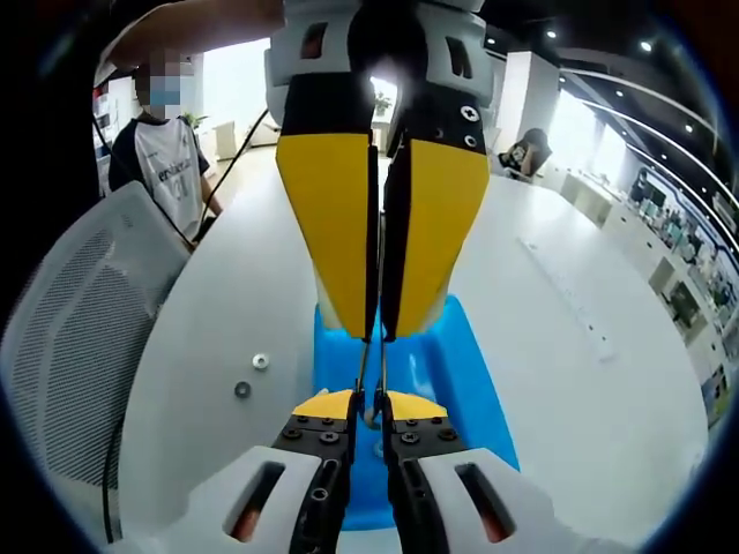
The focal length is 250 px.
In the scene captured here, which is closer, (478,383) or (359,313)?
(359,313)

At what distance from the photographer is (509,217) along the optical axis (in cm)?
48.5

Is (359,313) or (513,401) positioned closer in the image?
(359,313)

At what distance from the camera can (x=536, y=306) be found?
0.919 ft

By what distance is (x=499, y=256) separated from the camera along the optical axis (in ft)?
1.171

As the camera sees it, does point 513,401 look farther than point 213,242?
No

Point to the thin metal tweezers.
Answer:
(382, 365)

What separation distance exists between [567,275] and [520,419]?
318 mm

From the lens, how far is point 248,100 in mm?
2671

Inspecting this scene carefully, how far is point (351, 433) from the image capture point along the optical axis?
0.244 feet

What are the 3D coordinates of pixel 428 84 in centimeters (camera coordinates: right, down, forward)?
(1.5, -5.3, 4.8)

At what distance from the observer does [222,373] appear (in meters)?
0.180

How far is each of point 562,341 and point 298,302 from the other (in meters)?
0.329

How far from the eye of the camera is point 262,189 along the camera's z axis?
0.474 m

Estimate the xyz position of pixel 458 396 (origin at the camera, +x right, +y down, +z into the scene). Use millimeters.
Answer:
(71, 95, 177)

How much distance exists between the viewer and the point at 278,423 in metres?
0.159

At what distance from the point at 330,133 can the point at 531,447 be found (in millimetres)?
257

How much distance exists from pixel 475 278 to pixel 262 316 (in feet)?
0.878
